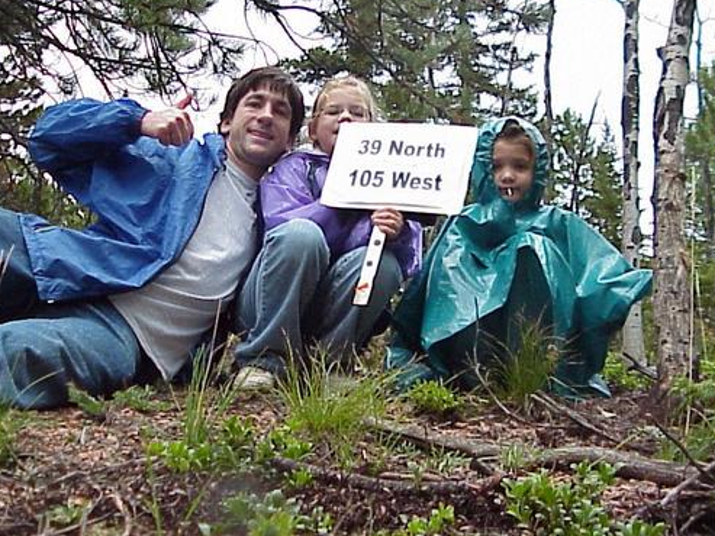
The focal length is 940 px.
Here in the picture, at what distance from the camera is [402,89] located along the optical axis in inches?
210

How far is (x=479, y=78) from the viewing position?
6.17 meters

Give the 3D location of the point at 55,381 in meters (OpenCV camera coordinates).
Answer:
(-0.93, 0.35, 2.89)

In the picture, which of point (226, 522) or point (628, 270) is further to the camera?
point (628, 270)

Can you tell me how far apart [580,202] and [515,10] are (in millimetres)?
7504

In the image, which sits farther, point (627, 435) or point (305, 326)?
point (305, 326)

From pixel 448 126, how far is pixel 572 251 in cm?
66

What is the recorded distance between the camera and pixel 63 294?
124 inches

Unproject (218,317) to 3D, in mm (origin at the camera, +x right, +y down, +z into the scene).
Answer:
(-481, 173, 3247)

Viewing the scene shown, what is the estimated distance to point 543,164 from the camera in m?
3.71

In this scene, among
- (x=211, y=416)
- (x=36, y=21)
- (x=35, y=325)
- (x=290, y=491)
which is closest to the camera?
(x=290, y=491)

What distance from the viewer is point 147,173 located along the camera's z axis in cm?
353

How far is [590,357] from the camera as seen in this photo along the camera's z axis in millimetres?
3558

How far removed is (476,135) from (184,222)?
114 centimetres

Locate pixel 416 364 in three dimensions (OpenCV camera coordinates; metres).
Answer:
(0.22, 0.35, 3.50)

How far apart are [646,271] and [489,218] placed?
0.60 metres

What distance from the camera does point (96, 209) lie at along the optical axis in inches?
134

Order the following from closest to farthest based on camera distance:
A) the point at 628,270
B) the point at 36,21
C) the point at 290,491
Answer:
1. the point at 290,491
2. the point at 628,270
3. the point at 36,21

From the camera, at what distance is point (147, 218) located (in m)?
3.43

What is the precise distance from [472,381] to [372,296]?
46 centimetres

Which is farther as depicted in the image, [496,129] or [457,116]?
[457,116]

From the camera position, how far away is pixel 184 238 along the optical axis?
337cm

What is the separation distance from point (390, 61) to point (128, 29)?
144cm
